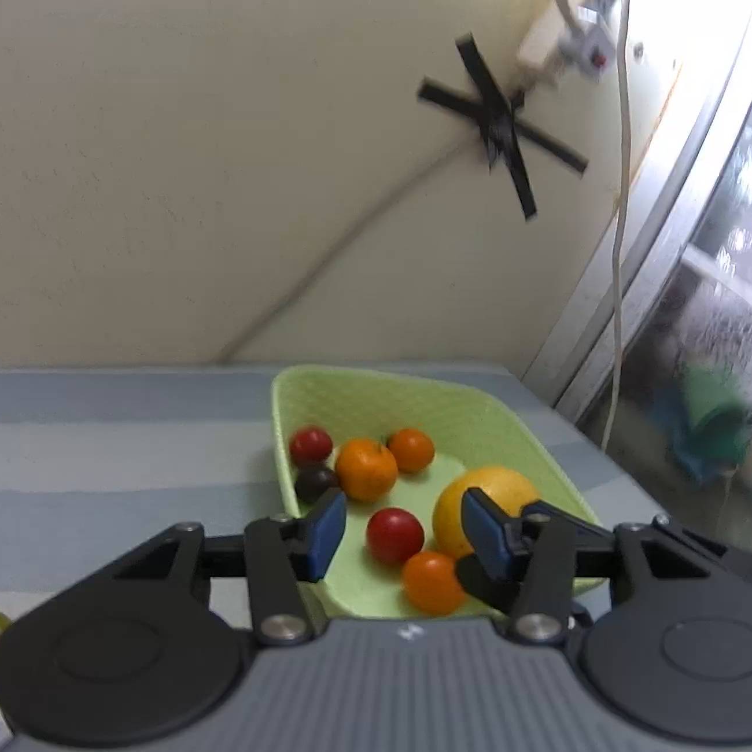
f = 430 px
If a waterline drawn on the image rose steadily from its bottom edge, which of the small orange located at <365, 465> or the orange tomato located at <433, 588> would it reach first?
the orange tomato
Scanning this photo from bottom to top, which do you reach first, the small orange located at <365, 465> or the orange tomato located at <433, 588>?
the orange tomato
